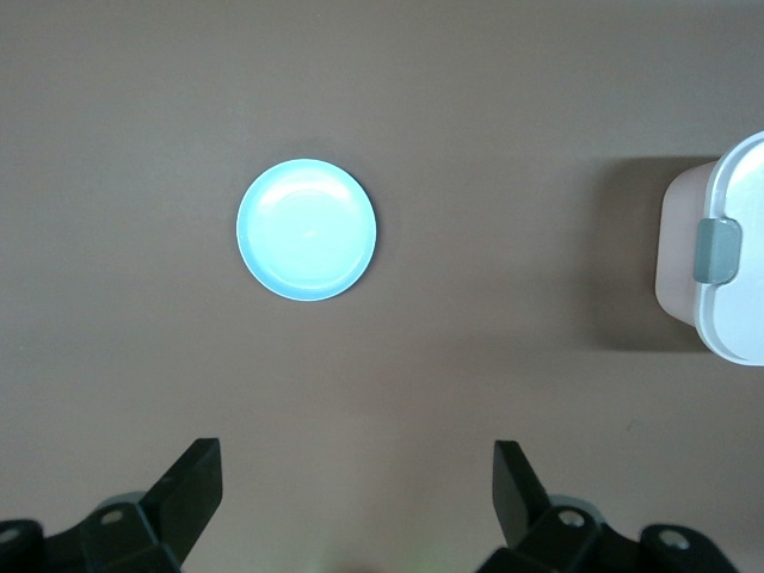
Hey, how wide's the blue plate? Answer: 0.184 m
Depth estimate for the blue plate, please. Answer: 0.618 m
